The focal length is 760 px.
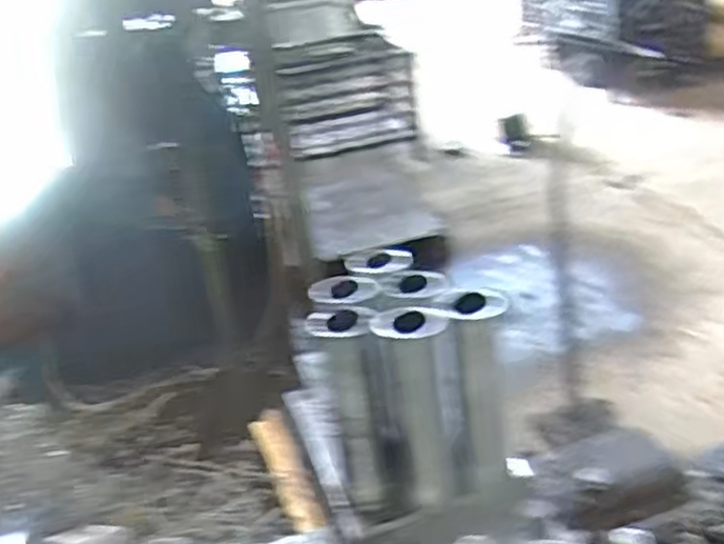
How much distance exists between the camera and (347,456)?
2.322 feet

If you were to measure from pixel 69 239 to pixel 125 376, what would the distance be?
1.565 feet

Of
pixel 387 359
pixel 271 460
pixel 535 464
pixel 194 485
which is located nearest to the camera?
pixel 387 359

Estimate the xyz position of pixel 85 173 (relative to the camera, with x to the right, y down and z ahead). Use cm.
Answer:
(-83.0, -29.7, 232.8)

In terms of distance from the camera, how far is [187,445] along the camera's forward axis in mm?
2134

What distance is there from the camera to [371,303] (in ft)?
2.27

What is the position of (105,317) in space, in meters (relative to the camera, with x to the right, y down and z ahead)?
(-0.825, 0.146, 2.485)

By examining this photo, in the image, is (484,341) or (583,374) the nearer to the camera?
(484,341)

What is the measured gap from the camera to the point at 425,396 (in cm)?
67.3

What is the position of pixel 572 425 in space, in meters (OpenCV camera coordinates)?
(0.242, 0.177, 0.869)

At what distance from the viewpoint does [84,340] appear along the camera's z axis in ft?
8.26

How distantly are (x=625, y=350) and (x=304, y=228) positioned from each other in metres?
1.04

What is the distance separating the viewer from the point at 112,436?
2.20m

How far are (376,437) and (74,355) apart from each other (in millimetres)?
2068

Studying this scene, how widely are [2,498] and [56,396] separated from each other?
3.508ft

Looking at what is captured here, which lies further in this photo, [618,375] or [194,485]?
[618,375]

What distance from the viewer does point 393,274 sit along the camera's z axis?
28.55 inches

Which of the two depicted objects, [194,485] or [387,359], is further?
[194,485]

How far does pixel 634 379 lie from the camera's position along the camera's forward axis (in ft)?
7.16

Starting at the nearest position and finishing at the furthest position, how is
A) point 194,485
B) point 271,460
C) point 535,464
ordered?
point 535,464
point 194,485
point 271,460

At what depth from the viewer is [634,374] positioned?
86.32 inches

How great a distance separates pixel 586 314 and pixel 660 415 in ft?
1.37

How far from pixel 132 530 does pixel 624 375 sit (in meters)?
1.40
